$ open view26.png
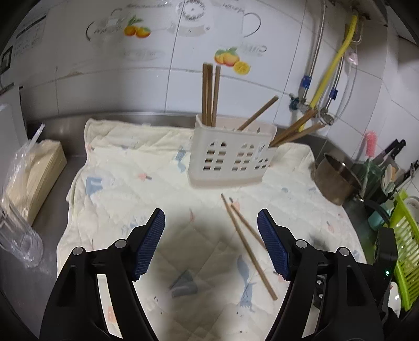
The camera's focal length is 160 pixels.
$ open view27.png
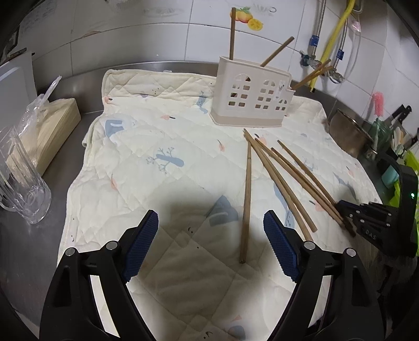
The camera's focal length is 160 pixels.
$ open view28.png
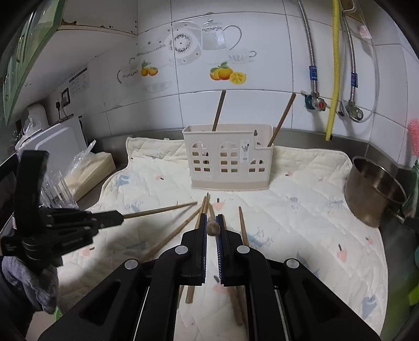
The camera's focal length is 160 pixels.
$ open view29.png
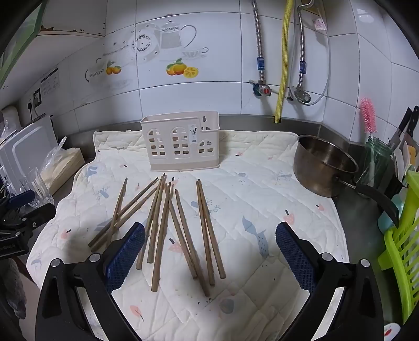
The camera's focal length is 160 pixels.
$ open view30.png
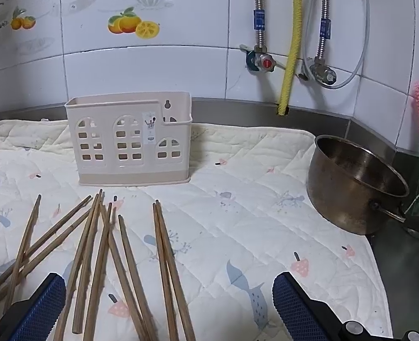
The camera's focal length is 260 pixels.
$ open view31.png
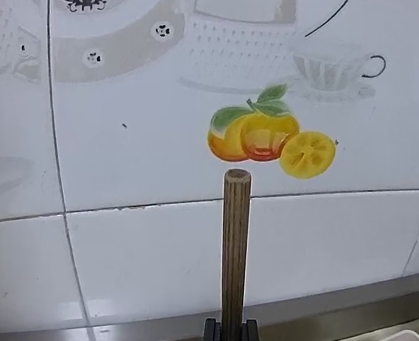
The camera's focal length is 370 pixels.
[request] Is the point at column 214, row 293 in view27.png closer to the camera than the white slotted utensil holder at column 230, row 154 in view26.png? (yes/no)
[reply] Yes.
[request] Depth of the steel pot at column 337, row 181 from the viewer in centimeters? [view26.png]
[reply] 36 centimeters.
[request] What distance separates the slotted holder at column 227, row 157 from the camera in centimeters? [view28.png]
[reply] 34 centimeters.
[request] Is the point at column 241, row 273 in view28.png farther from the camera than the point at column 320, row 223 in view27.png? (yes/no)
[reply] No.
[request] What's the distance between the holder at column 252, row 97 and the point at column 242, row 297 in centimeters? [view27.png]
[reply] 34 centimeters.
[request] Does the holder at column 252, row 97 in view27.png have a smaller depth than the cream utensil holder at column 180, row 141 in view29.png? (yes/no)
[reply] Yes.
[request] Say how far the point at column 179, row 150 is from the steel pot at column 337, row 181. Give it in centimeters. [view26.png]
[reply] 46 centimeters.
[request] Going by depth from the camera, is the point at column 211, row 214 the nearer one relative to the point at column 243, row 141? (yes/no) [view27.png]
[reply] Yes.
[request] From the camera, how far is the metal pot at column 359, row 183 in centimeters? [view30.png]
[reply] 31 centimeters.
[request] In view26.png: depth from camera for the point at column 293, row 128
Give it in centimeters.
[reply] 31 centimeters.
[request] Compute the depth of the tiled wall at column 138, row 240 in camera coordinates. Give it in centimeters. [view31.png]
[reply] 26 centimeters.
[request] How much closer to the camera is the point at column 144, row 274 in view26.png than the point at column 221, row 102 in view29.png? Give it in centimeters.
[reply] 29 centimeters.
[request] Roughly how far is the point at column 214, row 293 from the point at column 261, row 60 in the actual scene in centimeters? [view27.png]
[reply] 53 centimeters.
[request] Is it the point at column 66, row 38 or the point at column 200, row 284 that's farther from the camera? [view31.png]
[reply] The point at column 200, row 284.
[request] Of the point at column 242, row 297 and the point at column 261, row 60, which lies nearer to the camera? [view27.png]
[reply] The point at column 242, row 297.
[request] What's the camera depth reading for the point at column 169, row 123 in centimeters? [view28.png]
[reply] 49 centimeters.
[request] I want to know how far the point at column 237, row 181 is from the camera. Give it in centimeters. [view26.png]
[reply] 37 centimeters.
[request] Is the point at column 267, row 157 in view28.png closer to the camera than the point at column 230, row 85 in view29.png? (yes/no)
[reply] Yes.
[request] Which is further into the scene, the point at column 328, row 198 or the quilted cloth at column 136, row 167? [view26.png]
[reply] The point at column 328, row 198.
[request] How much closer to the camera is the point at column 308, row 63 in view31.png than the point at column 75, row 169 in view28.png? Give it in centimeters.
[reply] 18 centimeters.
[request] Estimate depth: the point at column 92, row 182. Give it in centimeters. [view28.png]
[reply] 45 centimeters.
